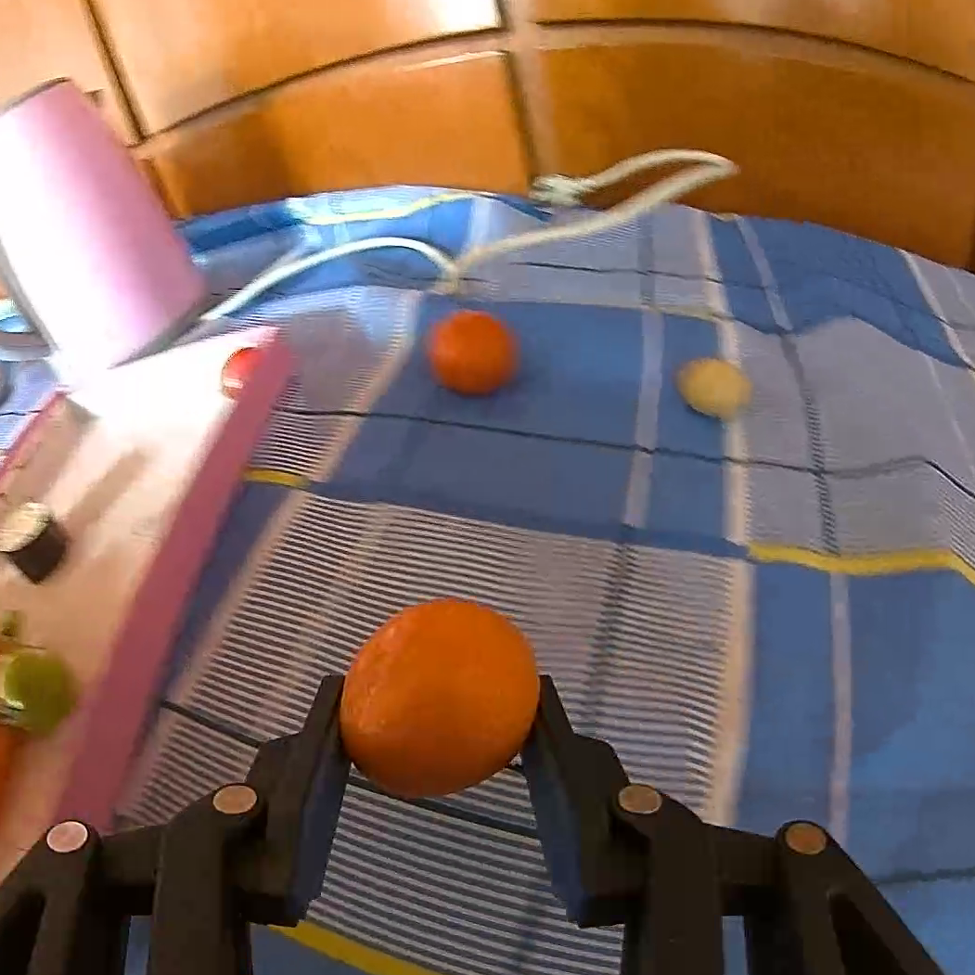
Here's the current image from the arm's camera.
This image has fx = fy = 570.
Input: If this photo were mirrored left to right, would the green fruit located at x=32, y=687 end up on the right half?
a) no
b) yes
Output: b
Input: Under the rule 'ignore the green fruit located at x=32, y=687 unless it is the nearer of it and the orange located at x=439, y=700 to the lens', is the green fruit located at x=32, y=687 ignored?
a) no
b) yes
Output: b
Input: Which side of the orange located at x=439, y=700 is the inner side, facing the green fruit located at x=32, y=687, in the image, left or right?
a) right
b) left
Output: b
